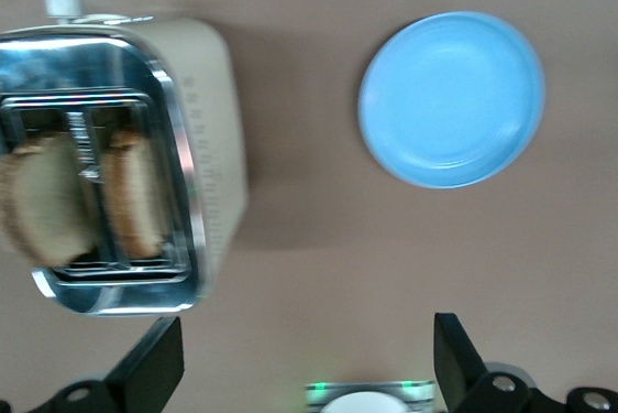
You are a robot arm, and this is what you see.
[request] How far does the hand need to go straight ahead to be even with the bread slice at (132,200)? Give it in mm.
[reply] About 154 mm
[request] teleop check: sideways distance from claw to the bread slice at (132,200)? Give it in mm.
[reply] Left by 143 mm
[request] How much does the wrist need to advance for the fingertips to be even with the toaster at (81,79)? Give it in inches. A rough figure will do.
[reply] About 6 in
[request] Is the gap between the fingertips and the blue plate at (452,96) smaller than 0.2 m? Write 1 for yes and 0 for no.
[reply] 0
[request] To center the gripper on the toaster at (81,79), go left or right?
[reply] Left
